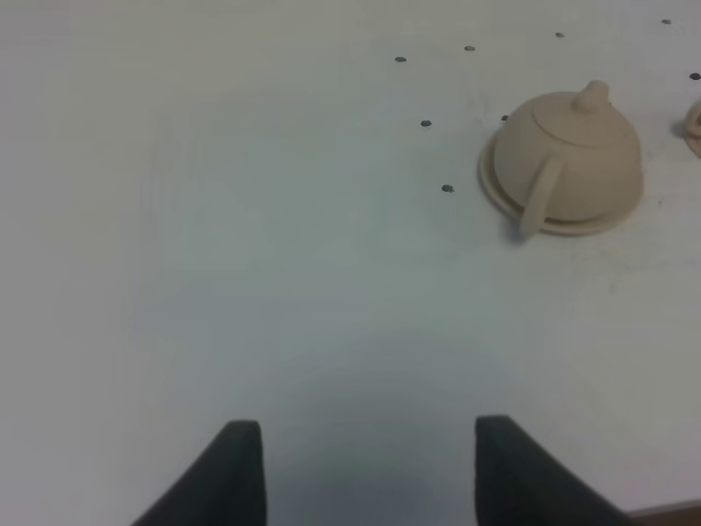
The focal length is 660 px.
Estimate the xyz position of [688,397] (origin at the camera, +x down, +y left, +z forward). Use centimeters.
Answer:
(6.5, -16.2, 32.1)

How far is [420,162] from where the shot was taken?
0.425m

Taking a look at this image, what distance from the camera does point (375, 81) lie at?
47.9 cm

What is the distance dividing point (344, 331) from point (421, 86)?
8.46 inches

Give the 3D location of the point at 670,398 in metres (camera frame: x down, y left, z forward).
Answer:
(0.066, -0.153, 0.321)

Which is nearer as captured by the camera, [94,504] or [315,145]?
[94,504]

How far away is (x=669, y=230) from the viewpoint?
388mm

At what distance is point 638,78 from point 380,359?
300 millimetres

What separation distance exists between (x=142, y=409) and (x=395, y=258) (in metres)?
0.155

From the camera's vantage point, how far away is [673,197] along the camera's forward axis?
0.406 meters

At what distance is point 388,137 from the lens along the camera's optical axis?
0.441 meters

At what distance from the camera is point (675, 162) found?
1.394ft

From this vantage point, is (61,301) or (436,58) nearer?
(61,301)

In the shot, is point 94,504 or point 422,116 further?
point 422,116

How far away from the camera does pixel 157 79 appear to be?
481 mm

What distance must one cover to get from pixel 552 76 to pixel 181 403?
34.3cm

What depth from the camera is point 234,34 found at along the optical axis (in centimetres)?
51.7

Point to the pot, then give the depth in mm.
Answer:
[571,160], 348 mm
